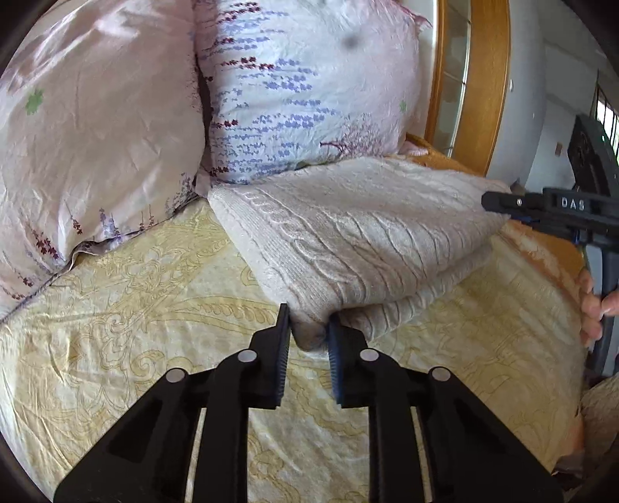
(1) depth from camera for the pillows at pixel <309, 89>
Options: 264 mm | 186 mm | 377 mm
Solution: 264 mm
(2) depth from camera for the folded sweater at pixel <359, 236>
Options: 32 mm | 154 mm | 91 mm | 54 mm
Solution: 154 mm
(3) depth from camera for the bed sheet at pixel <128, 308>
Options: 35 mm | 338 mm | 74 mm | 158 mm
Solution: 158 mm
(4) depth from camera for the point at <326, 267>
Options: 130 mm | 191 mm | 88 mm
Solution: 130 mm
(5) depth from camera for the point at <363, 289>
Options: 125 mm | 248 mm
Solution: 125 mm
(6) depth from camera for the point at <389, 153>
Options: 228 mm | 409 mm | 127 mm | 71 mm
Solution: 409 mm
